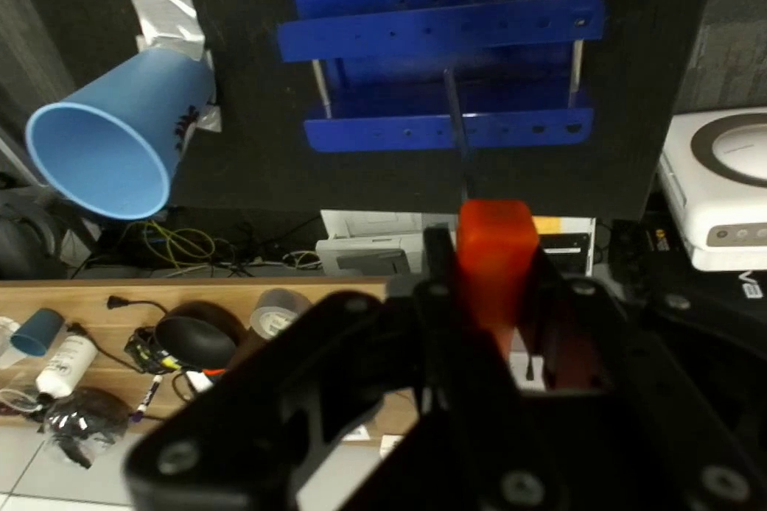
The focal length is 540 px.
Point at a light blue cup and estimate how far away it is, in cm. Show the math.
Pixel: (107, 136)
Endpoints: (79, 204), (144, 51)
Size in pixels = √((144 - 79)² + (204 - 51)²) = 166 px
True size ≈ 13.0 cm
Depth = focal length × true size / size in pixels = 540 × 13.0 / 166 = 42.3 cm
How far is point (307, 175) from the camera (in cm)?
51.3
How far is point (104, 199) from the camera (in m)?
0.399
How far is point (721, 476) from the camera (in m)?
0.070
